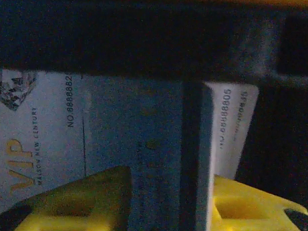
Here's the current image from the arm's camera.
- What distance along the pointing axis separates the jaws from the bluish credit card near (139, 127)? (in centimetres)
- 1.9 centimetres.
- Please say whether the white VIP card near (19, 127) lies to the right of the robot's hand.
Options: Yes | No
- No
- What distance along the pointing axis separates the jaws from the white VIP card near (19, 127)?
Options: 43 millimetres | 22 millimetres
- 22 millimetres
